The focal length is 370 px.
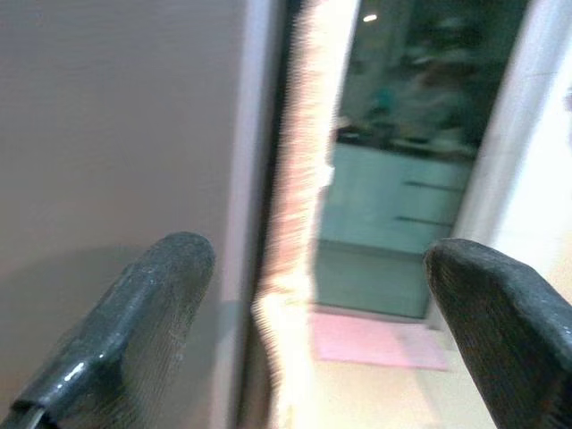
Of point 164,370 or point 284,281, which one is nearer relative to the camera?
point 164,370

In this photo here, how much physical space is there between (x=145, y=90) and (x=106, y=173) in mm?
49

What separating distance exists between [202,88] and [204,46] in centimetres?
1.8

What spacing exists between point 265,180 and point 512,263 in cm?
14.2

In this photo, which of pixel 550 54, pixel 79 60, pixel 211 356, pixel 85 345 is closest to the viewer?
pixel 85 345

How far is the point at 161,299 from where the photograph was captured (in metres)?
0.067

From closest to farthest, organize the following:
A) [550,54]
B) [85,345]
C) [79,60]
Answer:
[85,345]
[79,60]
[550,54]

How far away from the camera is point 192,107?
182 mm

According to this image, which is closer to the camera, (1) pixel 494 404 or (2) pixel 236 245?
(1) pixel 494 404

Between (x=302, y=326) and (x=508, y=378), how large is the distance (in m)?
0.169

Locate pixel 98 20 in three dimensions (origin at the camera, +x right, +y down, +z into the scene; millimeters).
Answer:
(-85, -89, 165)

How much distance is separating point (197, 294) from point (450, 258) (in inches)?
2.32

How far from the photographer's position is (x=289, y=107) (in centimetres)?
18.1

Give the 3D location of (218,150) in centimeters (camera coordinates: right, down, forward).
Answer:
(-3.5, -3.4, 19.0)

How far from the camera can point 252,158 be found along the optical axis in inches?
7.61

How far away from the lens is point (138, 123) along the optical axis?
0.183m

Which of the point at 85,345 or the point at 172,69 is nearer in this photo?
the point at 85,345

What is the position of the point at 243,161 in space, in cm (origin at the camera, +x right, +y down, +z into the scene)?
(-2.3, -2.9, 19.4)

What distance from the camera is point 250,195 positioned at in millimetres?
201

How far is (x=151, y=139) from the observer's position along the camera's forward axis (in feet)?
0.613

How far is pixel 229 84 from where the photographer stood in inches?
7.01

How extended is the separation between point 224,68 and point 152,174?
67 mm

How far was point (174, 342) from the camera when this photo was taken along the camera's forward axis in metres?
0.071
